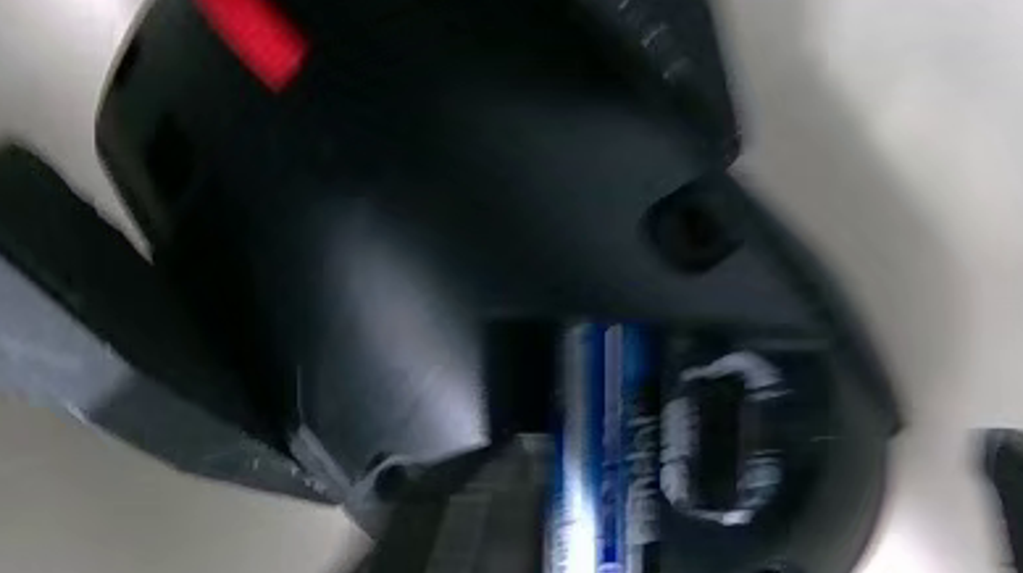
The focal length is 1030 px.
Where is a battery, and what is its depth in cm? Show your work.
Pixel: (595, 471)
Edges: (548, 483), (658, 483)
Size in the image = 658 - 548 = 110 px
Real size: about 1.2 cm
Distance from the camera = focal length * real size / size in the image = 1030 * 1.2 / 110 = 11.2 cm
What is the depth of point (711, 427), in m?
0.113
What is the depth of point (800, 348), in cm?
11.3
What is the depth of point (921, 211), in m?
0.130
